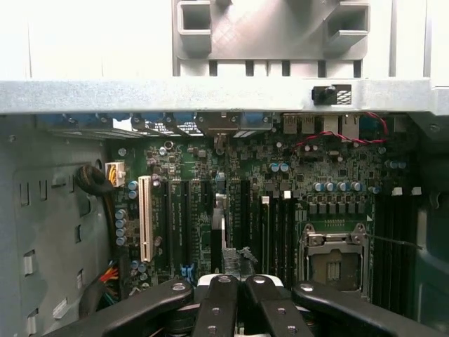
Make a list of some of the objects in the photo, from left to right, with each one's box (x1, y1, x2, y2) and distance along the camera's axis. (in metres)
black cable bundle: [75, 164, 118, 318]; 0.222 m
green motherboard: [109, 118, 417, 287]; 0.289 m

